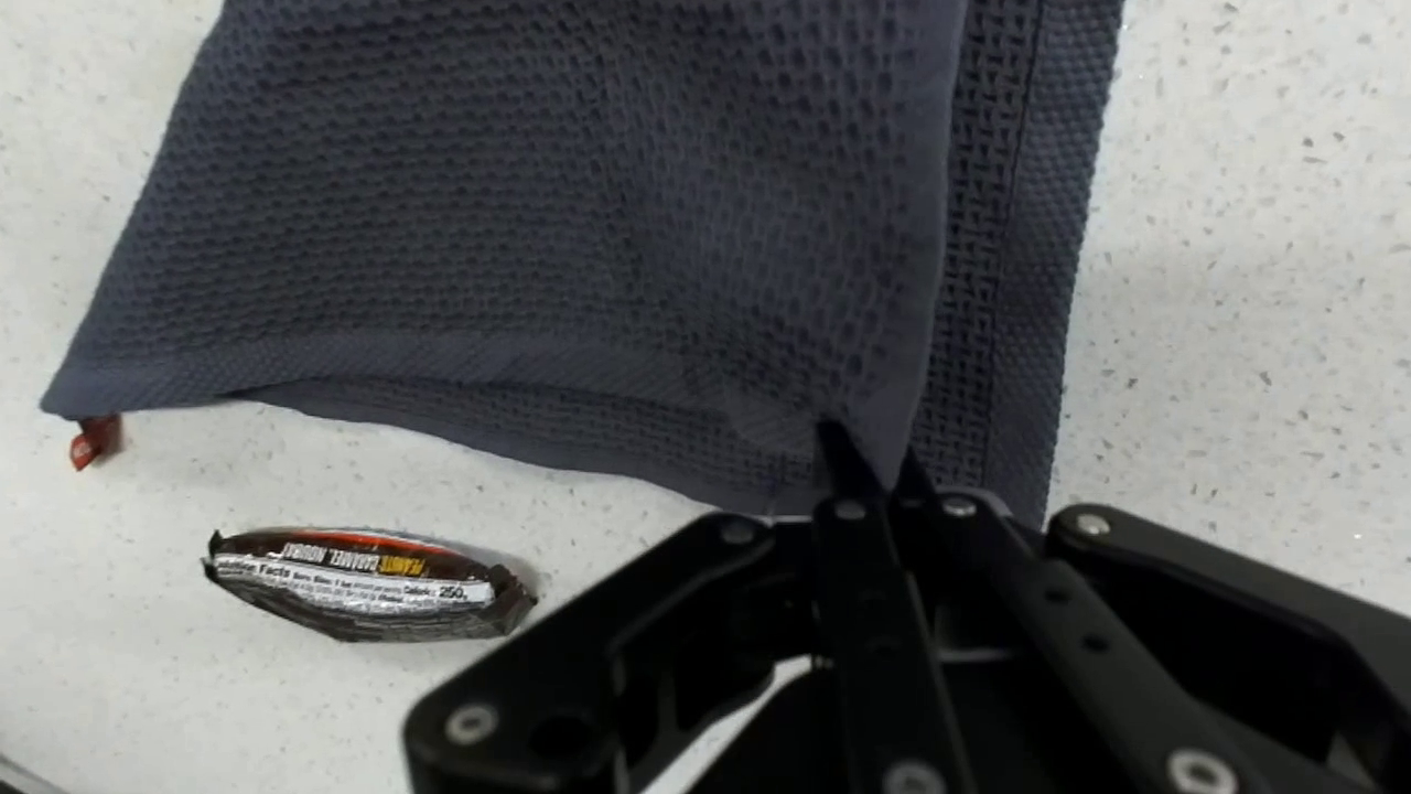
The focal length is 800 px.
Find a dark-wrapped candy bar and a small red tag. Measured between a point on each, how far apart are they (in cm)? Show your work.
Dark-wrapped candy bar: at (365, 586), depth ≈ 27.9 cm
Small red tag: at (96, 442), depth ≈ 31.7 cm
Gap in the image plane ≈ 13.1 cm
Depth gap = 31.7 - 27.9 = 3.8 cm
Total distance = √(gap in the image plane² + depth gap²) = √(13.1² + 3.8²) = 13.6 cm
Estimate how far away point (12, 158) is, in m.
0.273
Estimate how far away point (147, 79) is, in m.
0.247
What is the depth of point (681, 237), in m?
0.186
